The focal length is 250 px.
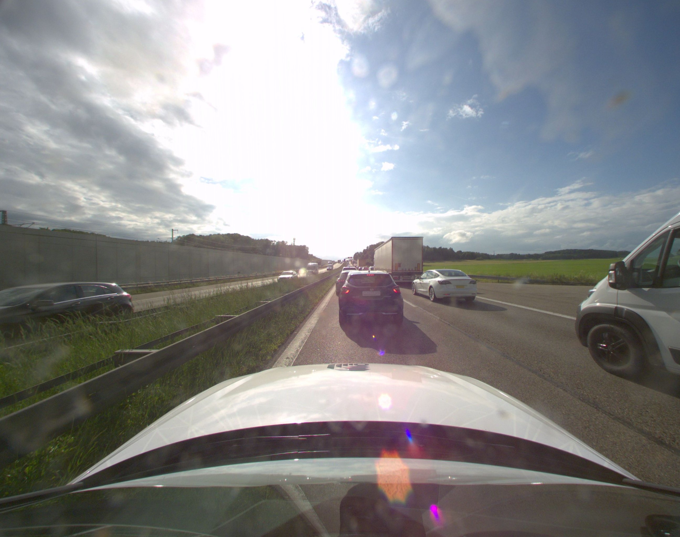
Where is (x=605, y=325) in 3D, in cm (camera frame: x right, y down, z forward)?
(371, 82, 362)

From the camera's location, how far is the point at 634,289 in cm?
327

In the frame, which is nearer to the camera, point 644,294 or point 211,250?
point 644,294

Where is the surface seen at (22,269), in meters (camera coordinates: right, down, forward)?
(-24.58, 0.18, 19.43)

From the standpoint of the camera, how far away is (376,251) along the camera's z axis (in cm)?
3282

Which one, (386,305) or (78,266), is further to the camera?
(78,266)

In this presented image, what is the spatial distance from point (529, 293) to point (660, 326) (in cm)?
1286

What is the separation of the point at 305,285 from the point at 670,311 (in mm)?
11055

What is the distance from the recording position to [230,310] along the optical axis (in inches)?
205

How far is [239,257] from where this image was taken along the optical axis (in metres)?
58.2

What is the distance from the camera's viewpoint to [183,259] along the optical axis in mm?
38409

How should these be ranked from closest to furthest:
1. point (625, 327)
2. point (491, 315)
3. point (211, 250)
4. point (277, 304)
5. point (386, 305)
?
point (625, 327)
point (386, 305)
point (277, 304)
point (491, 315)
point (211, 250)

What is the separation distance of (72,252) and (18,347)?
28849mm

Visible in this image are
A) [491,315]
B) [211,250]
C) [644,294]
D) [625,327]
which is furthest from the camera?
[211,250]

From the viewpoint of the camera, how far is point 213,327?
11.9ft

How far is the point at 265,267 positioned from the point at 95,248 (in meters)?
51.0

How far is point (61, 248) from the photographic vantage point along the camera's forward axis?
870 inches

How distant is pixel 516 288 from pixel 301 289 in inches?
594

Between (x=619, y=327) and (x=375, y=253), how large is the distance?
30.9 m

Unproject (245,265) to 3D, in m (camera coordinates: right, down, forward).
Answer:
(-23.98, -0.28, 61.38)

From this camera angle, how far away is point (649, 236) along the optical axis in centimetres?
316

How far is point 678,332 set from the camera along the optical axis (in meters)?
2.83

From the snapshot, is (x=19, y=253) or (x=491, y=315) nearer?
(x=491, y=315)
